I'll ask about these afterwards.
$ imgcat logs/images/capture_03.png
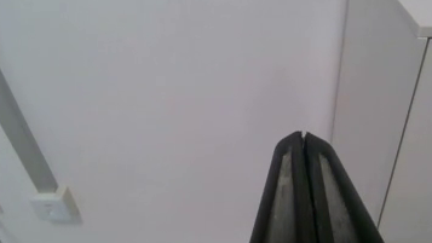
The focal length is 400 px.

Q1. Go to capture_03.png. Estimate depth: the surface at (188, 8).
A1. 72 cm

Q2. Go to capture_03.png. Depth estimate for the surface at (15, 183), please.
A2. 100 cm

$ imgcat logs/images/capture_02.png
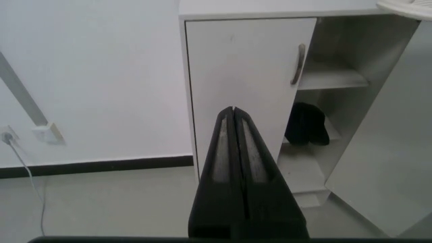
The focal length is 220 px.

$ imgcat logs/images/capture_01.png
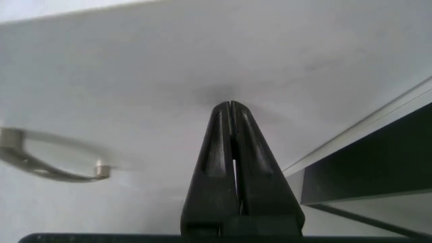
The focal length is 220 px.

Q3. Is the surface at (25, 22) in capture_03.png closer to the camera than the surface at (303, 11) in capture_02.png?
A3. no

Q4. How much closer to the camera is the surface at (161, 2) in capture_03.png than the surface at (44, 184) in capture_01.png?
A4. 21 cm

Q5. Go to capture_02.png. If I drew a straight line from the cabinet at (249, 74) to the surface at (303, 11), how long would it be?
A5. 17 cm

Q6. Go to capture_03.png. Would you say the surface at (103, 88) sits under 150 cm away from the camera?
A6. yes

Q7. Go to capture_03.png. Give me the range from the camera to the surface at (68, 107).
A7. 85 cm

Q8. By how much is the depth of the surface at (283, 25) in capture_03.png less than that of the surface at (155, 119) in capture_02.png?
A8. 30 cm

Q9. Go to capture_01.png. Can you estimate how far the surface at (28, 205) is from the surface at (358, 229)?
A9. 132 cm

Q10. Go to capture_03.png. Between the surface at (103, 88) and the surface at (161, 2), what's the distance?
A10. 22 cm

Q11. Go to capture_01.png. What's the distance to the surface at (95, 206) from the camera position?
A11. 89 cm

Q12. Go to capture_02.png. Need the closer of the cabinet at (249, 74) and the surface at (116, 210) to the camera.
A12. the cabinet at (249, 74)

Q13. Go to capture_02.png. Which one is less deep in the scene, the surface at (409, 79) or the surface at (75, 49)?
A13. the surface at (409, 79)

